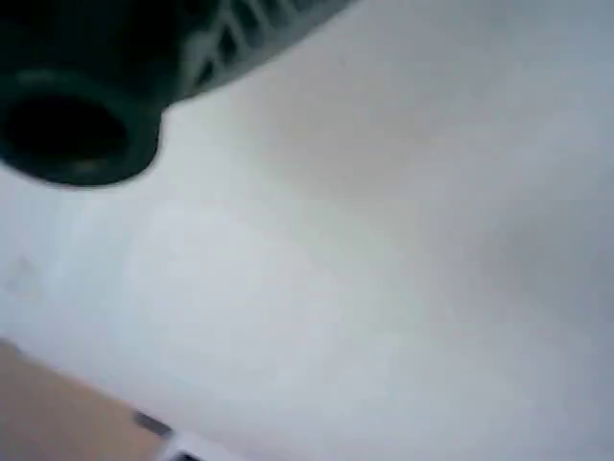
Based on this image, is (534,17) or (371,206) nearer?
(534,17)

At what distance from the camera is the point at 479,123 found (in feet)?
0.387

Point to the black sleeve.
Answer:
(77, 134)

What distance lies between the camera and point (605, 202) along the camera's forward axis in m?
0.126

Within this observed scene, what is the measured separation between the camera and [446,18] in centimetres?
10.4

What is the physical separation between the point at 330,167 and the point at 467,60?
0.158ft

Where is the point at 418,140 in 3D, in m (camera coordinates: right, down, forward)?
(0.034, -0.024, 0.125)

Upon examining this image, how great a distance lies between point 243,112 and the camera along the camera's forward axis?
0.426ft

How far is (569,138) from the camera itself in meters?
0.116

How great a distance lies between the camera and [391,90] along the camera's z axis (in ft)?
0.383

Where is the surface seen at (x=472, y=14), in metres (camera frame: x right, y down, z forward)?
(0.040, -0.049, 0.102)

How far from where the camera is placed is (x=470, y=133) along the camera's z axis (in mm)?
120

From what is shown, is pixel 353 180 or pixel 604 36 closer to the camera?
pixel 604 36

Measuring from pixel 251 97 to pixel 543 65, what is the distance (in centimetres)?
7.6

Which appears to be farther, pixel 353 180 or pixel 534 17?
pixel 353 180

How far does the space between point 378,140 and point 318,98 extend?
0.021 meters

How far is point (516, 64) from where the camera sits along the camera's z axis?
0.351ft

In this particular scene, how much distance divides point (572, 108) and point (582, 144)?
12 millimetres
